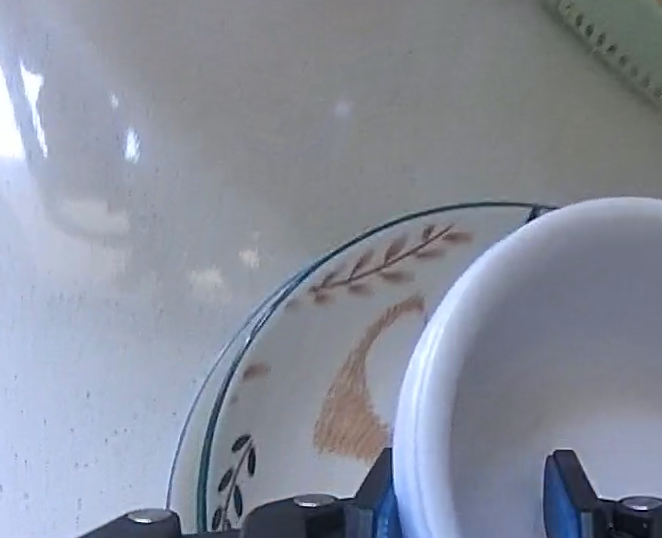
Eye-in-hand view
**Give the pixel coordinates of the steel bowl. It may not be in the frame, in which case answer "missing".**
missing

